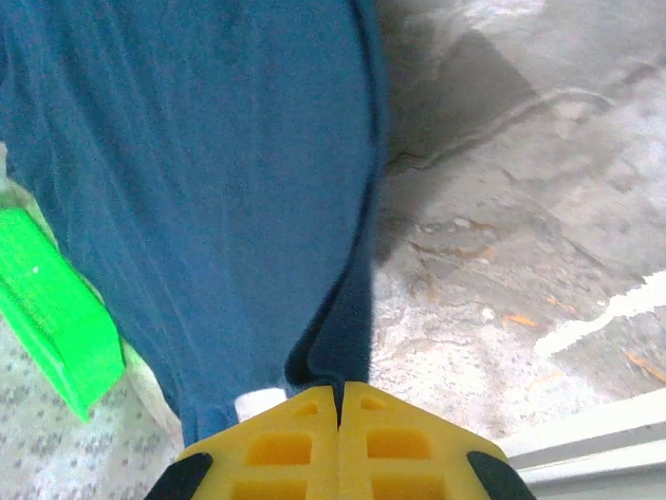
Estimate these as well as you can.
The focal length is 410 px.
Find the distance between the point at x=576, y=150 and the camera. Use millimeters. Approximately 121 mm.
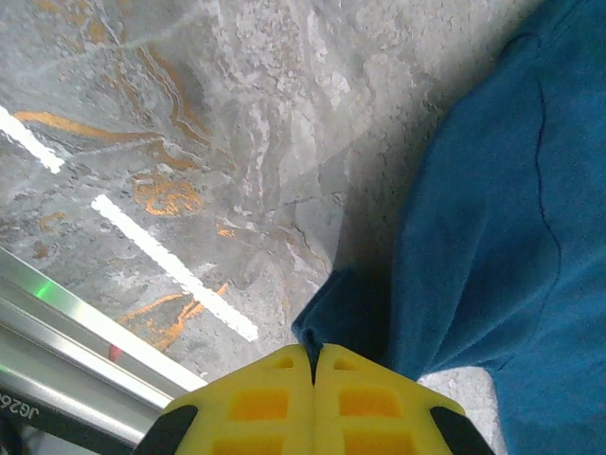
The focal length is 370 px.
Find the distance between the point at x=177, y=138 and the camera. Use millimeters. Approximately 128 mm.
